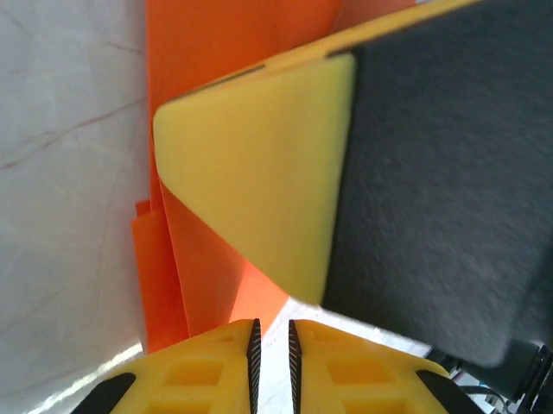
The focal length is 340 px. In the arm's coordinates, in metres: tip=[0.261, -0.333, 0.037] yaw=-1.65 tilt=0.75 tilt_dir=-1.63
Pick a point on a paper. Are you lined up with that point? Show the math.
Paper: at (203, 259)
Where the gripper would land if lowered vertically: (232, 302)
Error right in the picture ≈ -0.009 m
Error up in the picture ≈ 0.019 m
Picture right, in the arm's axes = (cos(yaw), sin(yaw)) = (cos(-1.65), sin(-1.65)) = (-0.079, -0.997)
Picture up, in the arm's axes = (-sin(yaw), cos(yaw)) = (0.997, -0.079)
Move = error right × picture right + error up × picture up = -0.009 × (-0.079, -0.997) + 0.019 × (0.997, -0.079) = (0.020, 0.007) m
New position = tip + move = (0.261, -0.333) + (0.020, 0.007) = (0.281, -0.326) m
Length of the move = √(0.020² + 0.007²) = 0.021 m
Lined up (within 0.02 m)? 0.021 ≥ 0.02, so no
